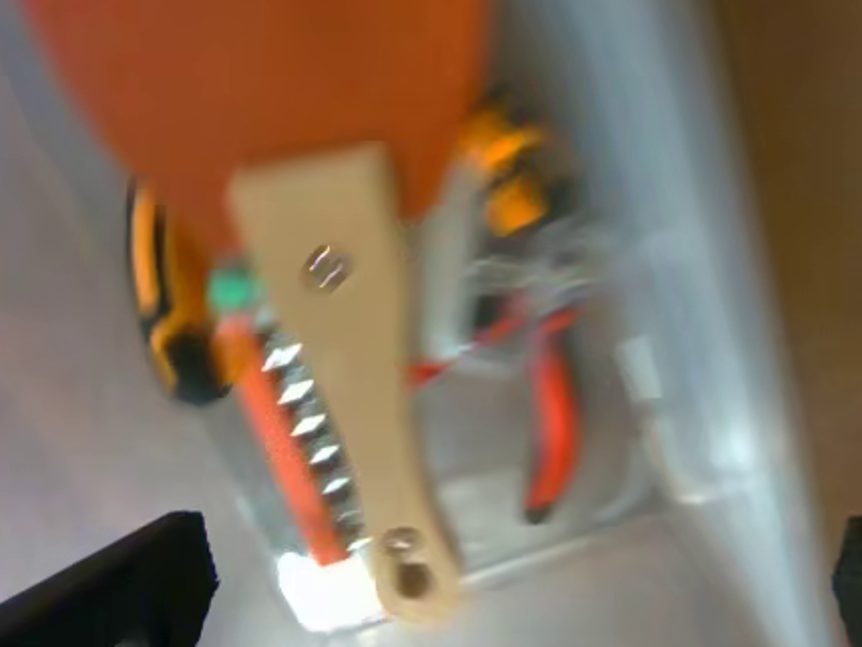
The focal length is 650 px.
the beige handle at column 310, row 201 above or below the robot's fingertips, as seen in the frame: above
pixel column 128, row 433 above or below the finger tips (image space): above
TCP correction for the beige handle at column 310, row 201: left: 47mm / up: 31mm
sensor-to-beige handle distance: 148mm
